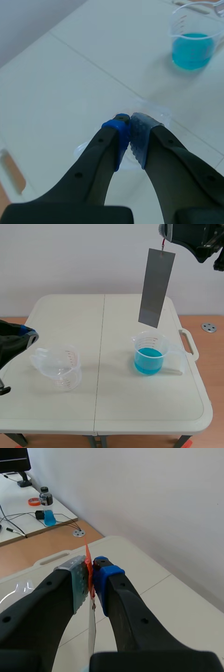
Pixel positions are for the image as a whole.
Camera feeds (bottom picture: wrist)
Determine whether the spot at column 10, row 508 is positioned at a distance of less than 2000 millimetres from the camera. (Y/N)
Y
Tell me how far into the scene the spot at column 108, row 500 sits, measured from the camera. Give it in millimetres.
902 millimetres
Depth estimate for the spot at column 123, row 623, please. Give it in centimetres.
7.2 centimetres
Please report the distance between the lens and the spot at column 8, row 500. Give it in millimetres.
1275 millimetres
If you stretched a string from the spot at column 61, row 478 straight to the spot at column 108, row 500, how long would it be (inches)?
19.3 inches
